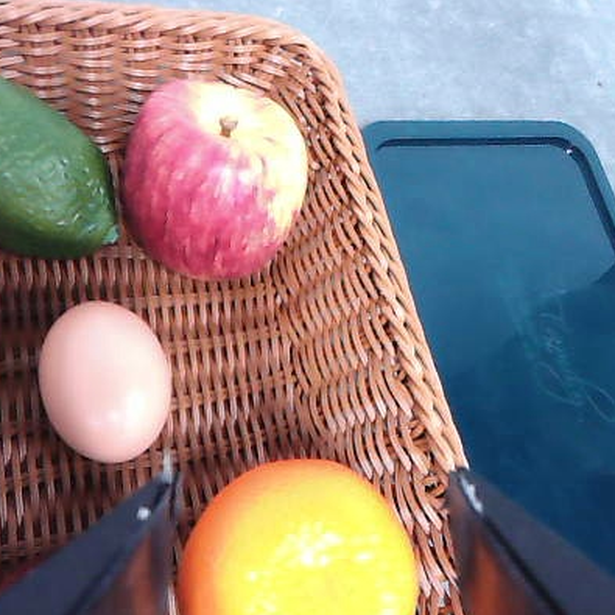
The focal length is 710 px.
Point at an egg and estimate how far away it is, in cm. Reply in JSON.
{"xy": [103, 382], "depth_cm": 23.8}
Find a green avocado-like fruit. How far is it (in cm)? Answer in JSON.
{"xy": [5, 158], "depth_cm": 24.6}
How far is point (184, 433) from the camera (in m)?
0.281
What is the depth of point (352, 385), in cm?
28.4
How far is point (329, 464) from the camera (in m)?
0.241
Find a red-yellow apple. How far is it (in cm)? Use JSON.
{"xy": [215, 175], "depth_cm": 25.1}
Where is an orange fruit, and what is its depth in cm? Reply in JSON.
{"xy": [298, 579], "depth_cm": 21.2}
